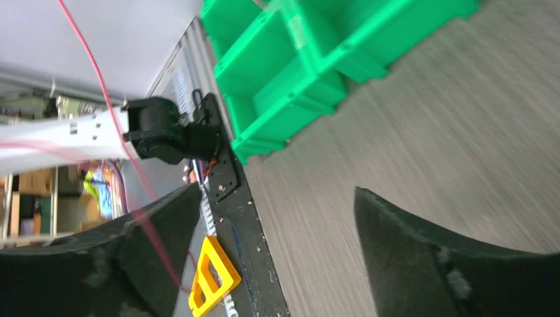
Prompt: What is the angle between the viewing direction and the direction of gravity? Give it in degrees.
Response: 43

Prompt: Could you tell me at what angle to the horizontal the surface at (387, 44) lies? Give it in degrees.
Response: 79

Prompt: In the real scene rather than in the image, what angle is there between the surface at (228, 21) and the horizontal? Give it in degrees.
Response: 82

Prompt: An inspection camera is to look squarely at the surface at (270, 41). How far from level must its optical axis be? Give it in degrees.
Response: 3

